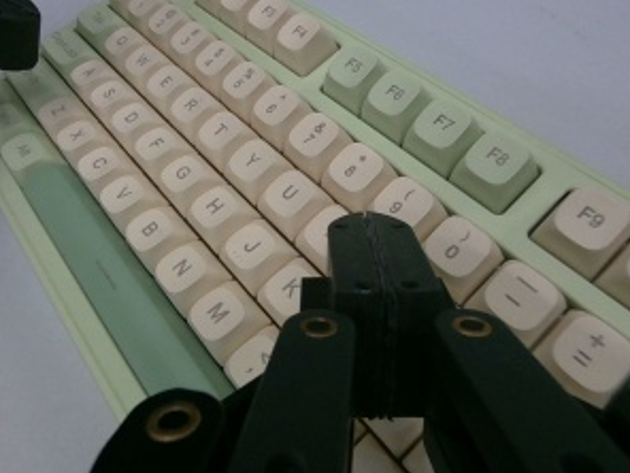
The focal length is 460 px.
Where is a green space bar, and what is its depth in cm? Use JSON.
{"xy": [167, 356], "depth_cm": 12.2}
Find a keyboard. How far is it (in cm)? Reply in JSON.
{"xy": [211, 122], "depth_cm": 15.9}
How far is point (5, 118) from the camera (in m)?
0.182
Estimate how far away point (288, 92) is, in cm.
15.5
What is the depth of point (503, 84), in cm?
18.8
